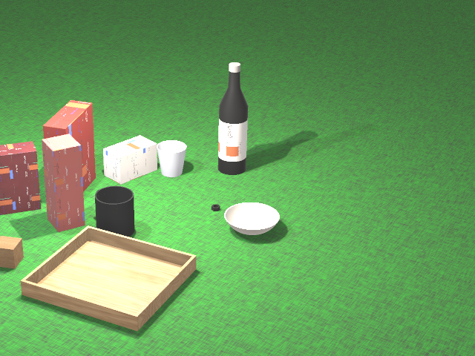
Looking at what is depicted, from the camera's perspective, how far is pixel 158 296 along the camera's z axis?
2.03 m

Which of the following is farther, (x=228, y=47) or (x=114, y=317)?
(x=228, y=47)

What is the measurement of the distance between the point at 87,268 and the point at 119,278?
83 mm

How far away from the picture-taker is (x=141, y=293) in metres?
2.09

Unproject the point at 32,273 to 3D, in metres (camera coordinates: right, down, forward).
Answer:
(-0.441, 0.205, 2.088)

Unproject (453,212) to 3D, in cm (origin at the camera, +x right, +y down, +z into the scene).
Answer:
(54.5, 8.7, 245.0)

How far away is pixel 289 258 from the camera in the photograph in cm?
223.6

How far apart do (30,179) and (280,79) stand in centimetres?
112.7

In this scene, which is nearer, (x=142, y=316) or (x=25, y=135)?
(x=142, y=316)

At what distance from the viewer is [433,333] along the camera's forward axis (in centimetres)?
199.5

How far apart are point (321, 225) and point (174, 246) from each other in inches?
14.62

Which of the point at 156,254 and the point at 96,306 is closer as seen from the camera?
the point at 96,306

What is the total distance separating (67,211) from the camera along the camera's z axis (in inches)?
90.54

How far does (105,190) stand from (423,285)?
2.535 feet

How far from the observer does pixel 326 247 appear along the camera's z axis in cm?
228.4

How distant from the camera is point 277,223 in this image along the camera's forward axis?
2.38 meters

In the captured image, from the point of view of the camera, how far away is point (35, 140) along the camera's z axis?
2.76 meters
